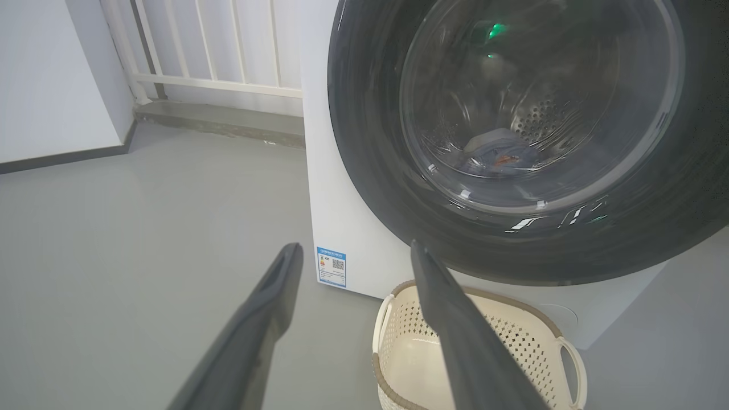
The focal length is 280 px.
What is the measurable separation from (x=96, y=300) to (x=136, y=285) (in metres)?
0.08

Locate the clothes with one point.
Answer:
(499, 154)

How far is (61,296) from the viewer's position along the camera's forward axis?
0.61 m

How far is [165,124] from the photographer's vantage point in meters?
1.42

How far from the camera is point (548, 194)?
40.3cm

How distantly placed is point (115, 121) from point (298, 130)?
2.500ft

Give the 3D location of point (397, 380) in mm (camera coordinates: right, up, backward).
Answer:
(56, -302, -518)

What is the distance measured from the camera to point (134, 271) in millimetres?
682

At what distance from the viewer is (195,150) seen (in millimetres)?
1249

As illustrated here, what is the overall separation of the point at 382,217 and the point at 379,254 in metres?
0.11

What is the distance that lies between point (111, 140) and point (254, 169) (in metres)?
0.63

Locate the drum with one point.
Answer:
(540, 113)

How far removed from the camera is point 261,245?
0.79 m

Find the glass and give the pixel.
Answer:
[450,85]

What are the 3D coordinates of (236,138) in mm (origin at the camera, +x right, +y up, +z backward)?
(-645, 400, -1348)

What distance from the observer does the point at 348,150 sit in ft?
1.37

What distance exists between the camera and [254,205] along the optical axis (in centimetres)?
93.1

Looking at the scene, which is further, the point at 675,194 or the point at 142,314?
the point at 142,314

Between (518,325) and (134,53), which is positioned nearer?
(518,325)

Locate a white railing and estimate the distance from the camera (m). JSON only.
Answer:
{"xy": [216, 83], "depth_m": 1.287}

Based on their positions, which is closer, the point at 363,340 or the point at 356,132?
the point at 356,132
